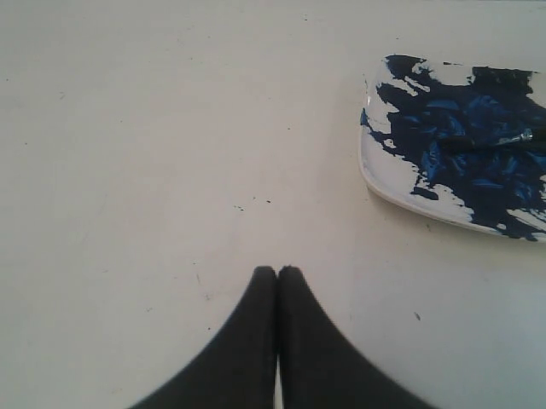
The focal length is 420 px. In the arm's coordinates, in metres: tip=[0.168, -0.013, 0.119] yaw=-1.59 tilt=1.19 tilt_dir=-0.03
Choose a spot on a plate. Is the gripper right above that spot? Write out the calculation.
Plate: at (423, 101)
Where the gripper would land: below the image
Offset right in the image: about 0.150 m
Offset up in the image: about 0.295 m
Image right, in the arm's axes = (cos(yaw), sin(yaw)) = (cos(-1.59), sin(-1.59)) = (-0.019, -1.000)
Image up, in the arm's axes = (-sin(yaw), cos(yaw)) = (1.000, -0.019)
Move = offset right * image right + offset up * image up = 0.150 * (-0.019, -1.000) + 0.295 * (1.000, -0.019) = (0.292, -0.156) m
Target = tip + move = (0.168, -0.013) + (0.292, -0.156) = (0.460, -0.169) m
Length of the move = sqrt(0.292^2 + (-0.156)^2) = 0.331 m
Lined up (within 0.02 m)? 0.331 >= 0.02, so no
